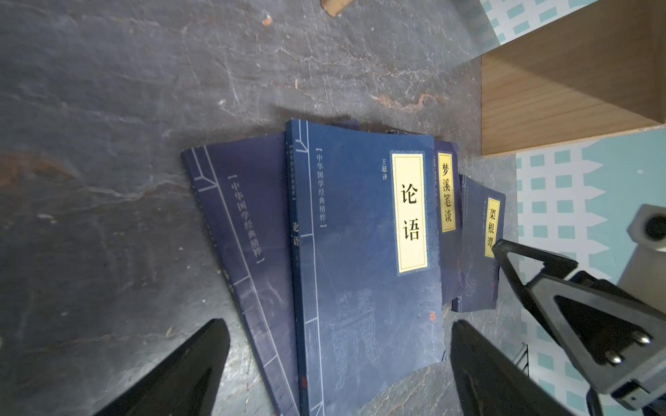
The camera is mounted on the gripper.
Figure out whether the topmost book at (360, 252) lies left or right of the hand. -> Right.
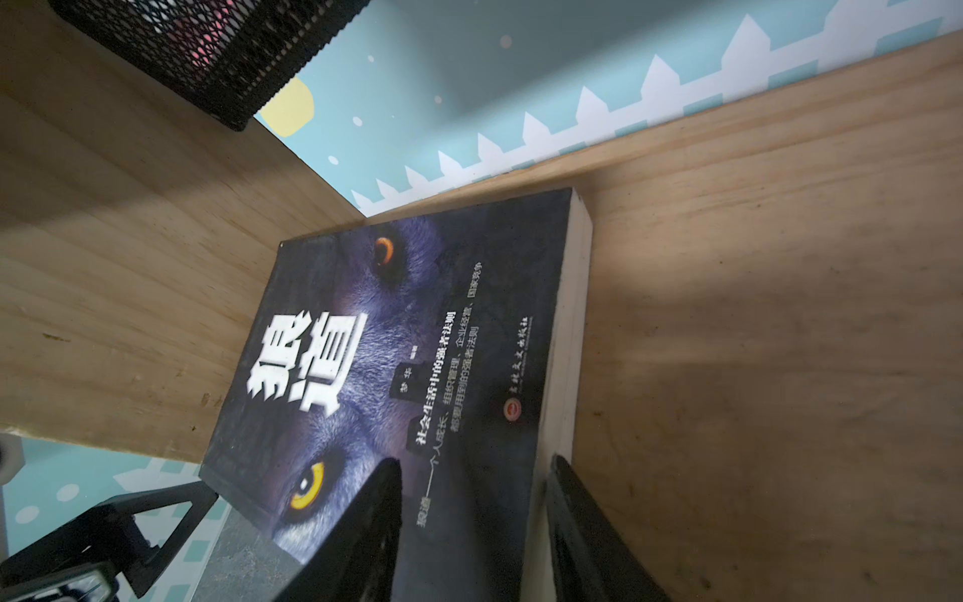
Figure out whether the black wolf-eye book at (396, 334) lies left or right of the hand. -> Left.
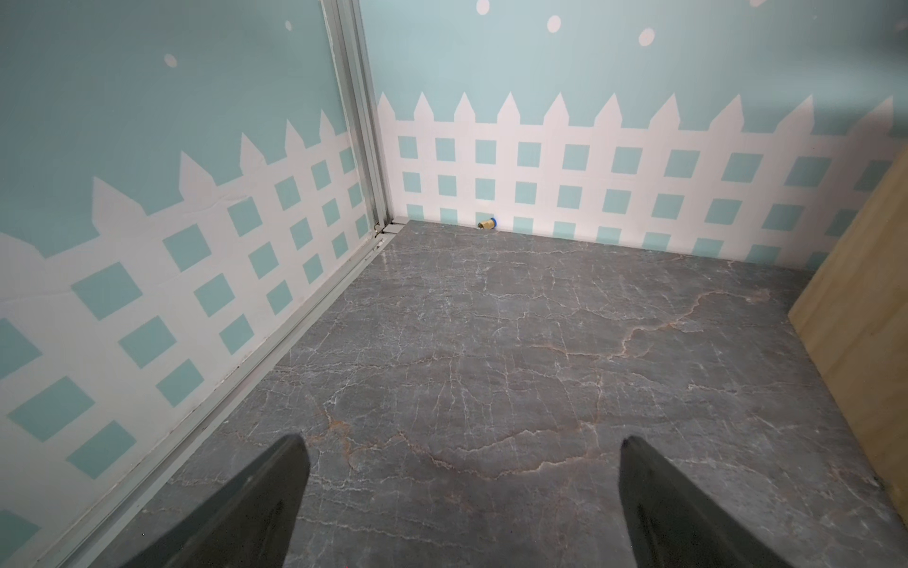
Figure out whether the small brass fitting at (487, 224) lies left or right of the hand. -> Right.
